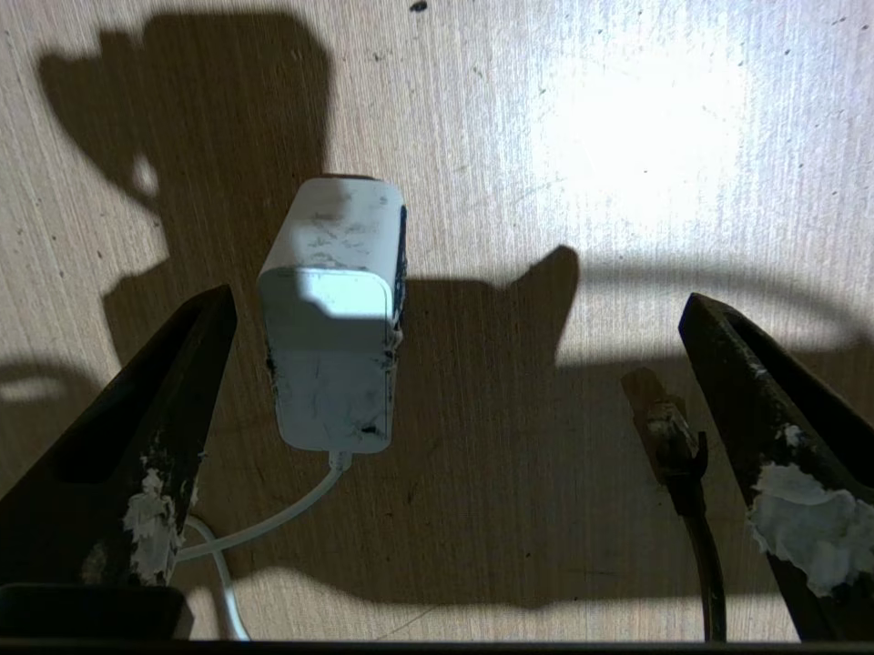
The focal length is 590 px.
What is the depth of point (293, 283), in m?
0.12
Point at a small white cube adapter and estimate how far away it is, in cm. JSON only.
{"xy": [332, 328], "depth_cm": 12.4}
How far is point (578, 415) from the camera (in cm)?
19.5
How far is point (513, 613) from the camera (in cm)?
23.0
